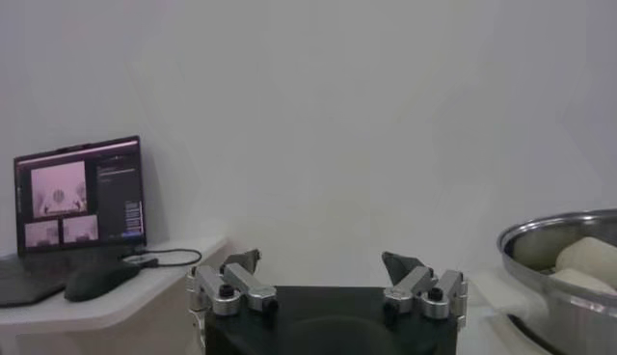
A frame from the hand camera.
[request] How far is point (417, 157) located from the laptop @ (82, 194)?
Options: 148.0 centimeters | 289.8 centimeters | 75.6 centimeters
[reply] 75.6 centimeters
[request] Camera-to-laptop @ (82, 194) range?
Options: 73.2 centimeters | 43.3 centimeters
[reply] 73.2 centimeters
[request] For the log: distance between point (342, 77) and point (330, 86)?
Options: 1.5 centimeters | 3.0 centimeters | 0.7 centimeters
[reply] 3.0 centimeters
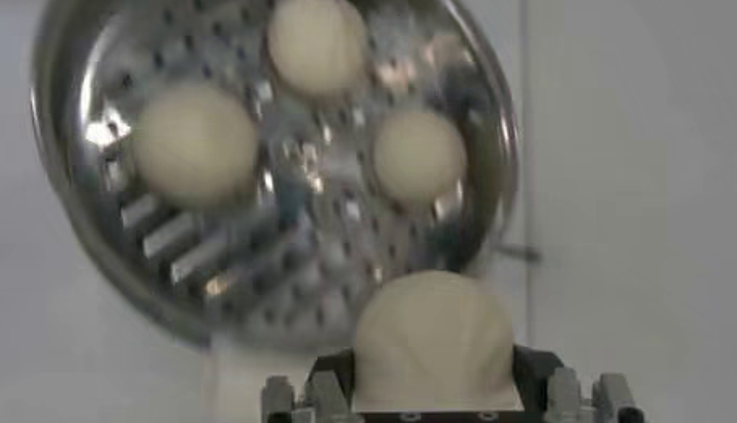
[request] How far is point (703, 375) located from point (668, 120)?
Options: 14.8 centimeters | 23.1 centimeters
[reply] 23.1 centimeters
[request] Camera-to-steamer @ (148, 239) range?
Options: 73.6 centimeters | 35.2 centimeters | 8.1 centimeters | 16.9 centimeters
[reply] 35.2 centimeters
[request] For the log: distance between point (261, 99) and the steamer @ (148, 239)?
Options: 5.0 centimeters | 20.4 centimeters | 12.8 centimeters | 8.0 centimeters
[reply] 12.8 centimeters
